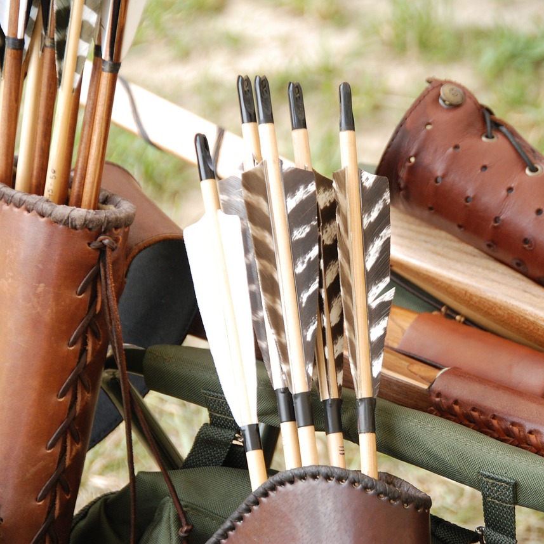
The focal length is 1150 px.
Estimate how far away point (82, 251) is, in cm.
63.3
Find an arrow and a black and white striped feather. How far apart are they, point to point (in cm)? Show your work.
Arrow: at (362, 274), depth: about 65.0 cm
Black and white striped feather: at (371, 266), depth: about 65.9 cm
Gap across the image: about 0.6 cm
Depth gap = 65.9 - 65.0 = 0.9 cm
Distance = sqrt(gap across the image^2 + depth gap^2) = sqrt(0.6^2 + 0.9^2) = 1.1 cm
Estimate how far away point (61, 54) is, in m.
0.658
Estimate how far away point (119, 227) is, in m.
0.647
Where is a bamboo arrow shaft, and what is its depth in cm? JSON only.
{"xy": [287, 284], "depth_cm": 63.5}
